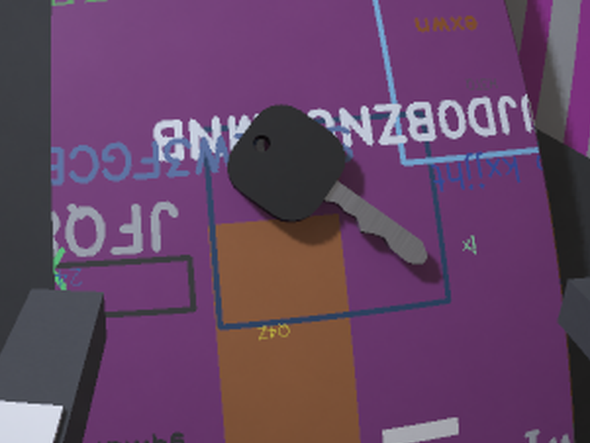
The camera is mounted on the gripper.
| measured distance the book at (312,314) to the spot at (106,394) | 5 cm |
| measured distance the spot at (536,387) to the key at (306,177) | 8 cm |
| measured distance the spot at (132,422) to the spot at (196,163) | 6 cm |
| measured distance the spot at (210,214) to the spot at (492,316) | 7 cm |
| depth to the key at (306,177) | 15 cm |
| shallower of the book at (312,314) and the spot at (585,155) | the book at (312,314) |
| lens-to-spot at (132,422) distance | 14 cm |
